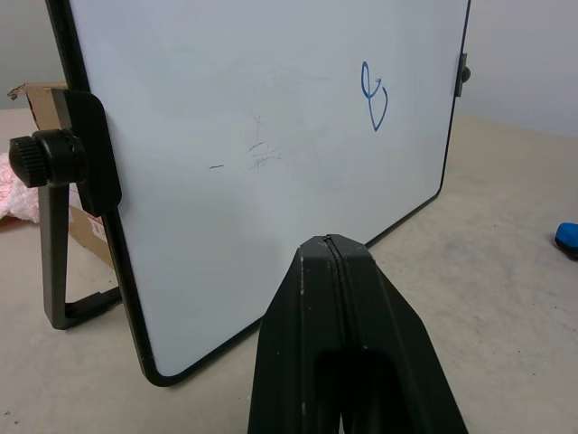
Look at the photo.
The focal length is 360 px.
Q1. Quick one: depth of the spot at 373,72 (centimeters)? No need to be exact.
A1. I'd say 19 centimeters.

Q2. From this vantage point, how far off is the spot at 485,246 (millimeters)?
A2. The spot at 485,246 sits about 256 millimeters away.

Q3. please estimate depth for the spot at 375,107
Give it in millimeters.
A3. It's 200 millimeters away.

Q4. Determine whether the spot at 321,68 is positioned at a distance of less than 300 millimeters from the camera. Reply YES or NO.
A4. YES.

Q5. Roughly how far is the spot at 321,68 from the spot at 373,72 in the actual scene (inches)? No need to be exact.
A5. Just about 2 inches.

